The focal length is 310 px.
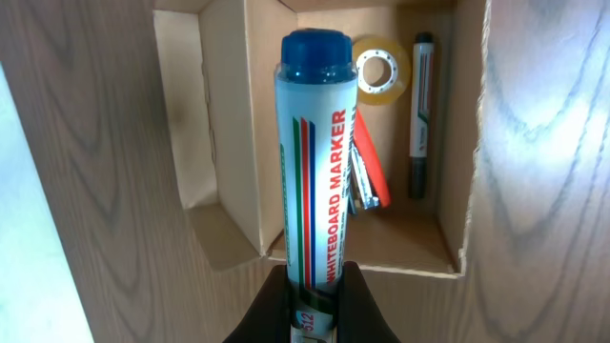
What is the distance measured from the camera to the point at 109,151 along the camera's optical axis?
1.210 feet

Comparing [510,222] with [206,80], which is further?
[206,80]

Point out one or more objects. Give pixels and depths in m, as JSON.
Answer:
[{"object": "black pen", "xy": [419, 114], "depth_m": 0.260}, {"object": "whiteboard marker", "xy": [315, 162], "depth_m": 0.063}]

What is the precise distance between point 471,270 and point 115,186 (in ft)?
1.352

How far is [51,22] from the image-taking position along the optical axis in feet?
1.117

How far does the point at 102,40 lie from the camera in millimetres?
331

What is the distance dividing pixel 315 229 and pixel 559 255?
30.8 cm

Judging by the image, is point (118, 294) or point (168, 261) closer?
point (168, 261)

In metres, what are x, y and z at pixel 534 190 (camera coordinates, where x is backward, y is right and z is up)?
(-0.264, 0.195, -0.016)

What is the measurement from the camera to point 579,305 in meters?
0.280

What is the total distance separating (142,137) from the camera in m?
0.352

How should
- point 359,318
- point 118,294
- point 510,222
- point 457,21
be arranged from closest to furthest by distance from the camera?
point 359,318, point 457,21, point 510,222, point 118,294

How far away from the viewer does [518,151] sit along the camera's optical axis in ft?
0.850

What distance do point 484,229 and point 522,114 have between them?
0.106 m

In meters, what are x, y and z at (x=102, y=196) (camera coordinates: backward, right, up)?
(-0.391, -0.262, -0.031)

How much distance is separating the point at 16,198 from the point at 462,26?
1.702ft

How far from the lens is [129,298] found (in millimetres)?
430

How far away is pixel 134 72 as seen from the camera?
332 millimetres
